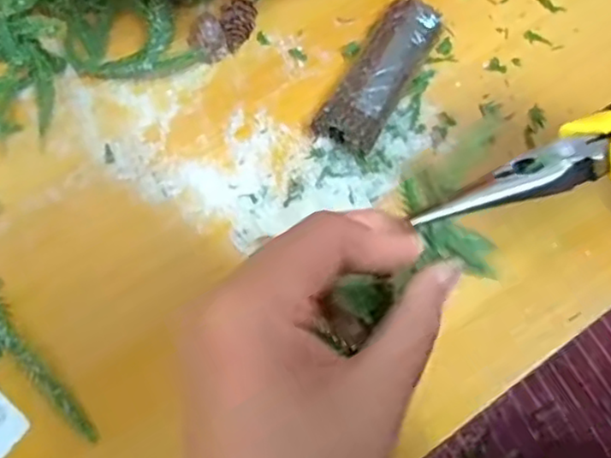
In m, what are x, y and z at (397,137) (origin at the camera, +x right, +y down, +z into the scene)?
(0.059, -0.060, 0.409)

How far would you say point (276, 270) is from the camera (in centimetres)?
18.2

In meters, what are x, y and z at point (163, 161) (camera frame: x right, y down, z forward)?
(-0.089, -0.046, 0.424)

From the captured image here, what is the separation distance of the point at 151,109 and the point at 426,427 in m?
0.26

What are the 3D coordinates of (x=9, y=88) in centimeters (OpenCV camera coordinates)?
(-19.3, -9.6, 44.1)

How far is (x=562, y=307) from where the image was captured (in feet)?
1.24

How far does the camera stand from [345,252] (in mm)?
196

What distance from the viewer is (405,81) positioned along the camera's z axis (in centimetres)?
40.3

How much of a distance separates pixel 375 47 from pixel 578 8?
5.78 inches

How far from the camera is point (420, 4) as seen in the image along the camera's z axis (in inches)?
16.05

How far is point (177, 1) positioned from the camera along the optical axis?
0.44 m

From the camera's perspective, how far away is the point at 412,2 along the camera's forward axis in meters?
0.41

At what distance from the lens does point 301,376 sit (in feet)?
0.59

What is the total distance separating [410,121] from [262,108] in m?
0.10

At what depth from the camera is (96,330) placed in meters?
0.41

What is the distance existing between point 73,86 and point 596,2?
0.36m
